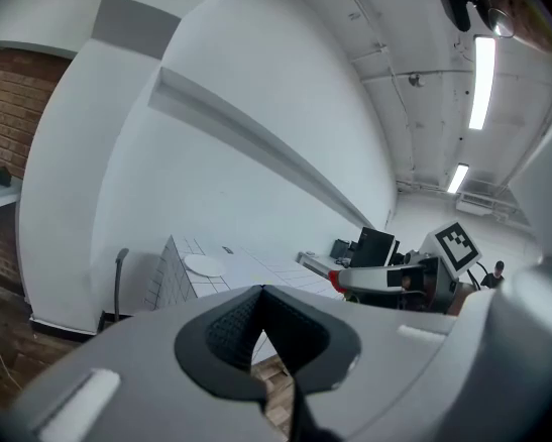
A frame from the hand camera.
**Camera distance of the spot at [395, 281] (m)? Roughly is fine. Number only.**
0.15

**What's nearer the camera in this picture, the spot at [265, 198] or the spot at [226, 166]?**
spot at [226, 166]

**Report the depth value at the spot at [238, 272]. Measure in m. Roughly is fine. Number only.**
0.58

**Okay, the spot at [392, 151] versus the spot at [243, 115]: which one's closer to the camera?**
spot at [243, 115]

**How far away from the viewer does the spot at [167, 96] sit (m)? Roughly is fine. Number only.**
0.52

